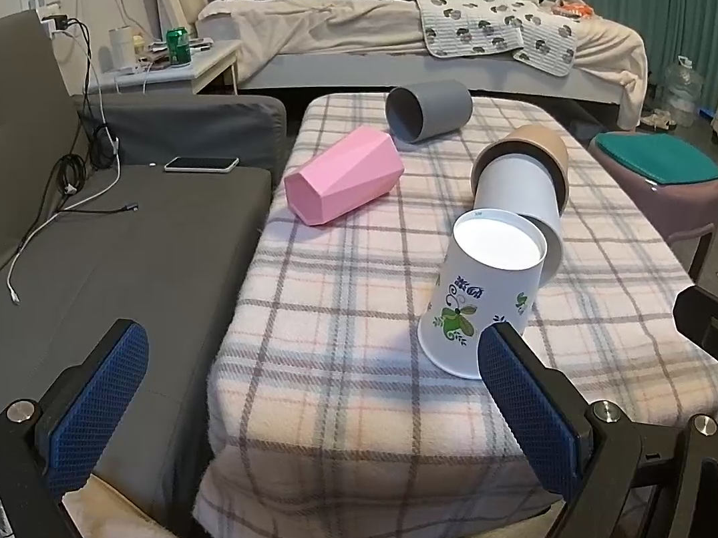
Q: To crop the phone out of this picture while leaving the pink faceted cup located at [344, 176] in, which edge, right or left, should the crop come from?
A: left
Q: Suppose the phone and a cup placed at the exact middle of the image trade positions. Which way does the phone travel, right or left?
A: right
Q: Drag the tan cup located at [527, 146] horizontally toward the nearest side edge of the frame. Which of its sides is at the back, right or left?
A: left
Q: Suppose the lens is sharp at the distance of the tan cup located at [527, 146]. Is the phone blurry from being in front of the focus or behind the focus?
A: behind the focus
Q: Which vertical edge of the frame is the closest one to the light grey cup located at [521, 199], left or right?
A: right
